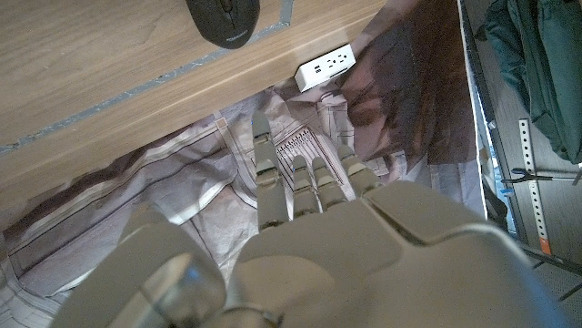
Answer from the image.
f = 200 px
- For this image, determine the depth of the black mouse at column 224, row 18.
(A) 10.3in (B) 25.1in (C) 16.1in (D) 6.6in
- (D)
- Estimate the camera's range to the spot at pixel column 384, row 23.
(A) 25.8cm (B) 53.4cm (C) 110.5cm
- (B)
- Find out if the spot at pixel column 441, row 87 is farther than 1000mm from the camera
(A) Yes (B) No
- (B)
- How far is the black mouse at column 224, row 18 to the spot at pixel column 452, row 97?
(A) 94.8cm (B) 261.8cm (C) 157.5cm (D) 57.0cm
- (D)
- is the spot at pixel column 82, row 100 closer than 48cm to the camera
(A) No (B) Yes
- (B)
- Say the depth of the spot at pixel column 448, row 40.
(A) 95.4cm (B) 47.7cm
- (B)
